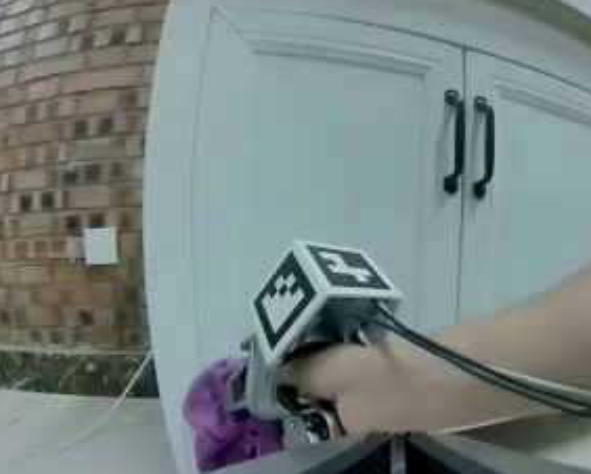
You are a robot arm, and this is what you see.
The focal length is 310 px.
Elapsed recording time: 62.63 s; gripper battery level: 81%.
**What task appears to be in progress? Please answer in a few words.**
Wiping a surface with a purple cloth.

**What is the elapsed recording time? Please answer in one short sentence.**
The elapsed recording time is 62.63 s.

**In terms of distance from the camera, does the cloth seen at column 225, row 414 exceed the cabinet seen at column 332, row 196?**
Nope.

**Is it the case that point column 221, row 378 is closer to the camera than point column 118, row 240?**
Yep.

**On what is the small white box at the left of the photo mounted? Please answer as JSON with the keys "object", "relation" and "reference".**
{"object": "small white box", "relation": "on", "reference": "brick wall"}

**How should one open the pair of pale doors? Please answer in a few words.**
Pull gently on the handles.

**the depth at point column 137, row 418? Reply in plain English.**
Approximately 68.8cm.

